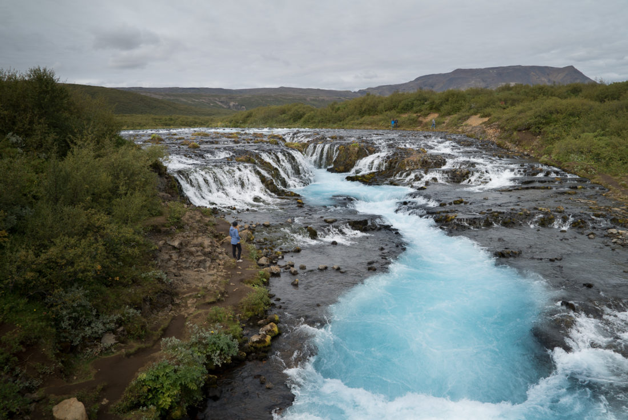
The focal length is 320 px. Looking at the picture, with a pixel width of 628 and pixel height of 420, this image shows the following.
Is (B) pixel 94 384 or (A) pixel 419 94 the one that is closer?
(B) pixel 94 384

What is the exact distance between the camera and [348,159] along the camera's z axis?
2916 cm

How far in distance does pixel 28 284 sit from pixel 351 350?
7.25 meters

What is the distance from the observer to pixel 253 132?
1790 inches

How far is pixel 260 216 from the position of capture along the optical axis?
16938 millimetres

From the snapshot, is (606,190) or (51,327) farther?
(606,190)

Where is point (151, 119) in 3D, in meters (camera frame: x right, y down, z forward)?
(-37.59, -20.94, 73.69)

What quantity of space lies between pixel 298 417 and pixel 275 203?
46.7ft

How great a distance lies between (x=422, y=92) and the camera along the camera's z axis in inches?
2260

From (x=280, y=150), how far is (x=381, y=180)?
901 centimetres

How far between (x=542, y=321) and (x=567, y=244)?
5909mm

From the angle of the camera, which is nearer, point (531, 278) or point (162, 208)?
point (531, 278)

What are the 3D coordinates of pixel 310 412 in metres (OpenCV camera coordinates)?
(-0.06, 4.01, 6.34)

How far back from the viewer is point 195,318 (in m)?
8.24

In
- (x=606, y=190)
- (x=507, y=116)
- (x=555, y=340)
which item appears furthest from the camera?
(x=507, y=116)

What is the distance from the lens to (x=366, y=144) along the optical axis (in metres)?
30.9

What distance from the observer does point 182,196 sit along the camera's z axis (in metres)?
17.5

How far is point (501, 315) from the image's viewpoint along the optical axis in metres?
9.33

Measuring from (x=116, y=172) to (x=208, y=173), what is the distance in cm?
870

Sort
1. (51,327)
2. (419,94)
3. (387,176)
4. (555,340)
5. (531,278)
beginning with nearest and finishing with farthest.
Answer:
(51,327)
(555,340)
(531,278)
(387,176)
(419,94)

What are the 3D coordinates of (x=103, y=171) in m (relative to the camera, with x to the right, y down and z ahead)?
(-6.79, -1.23, 10.31)

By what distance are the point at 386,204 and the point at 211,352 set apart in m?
14.3

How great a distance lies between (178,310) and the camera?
8.52 metres
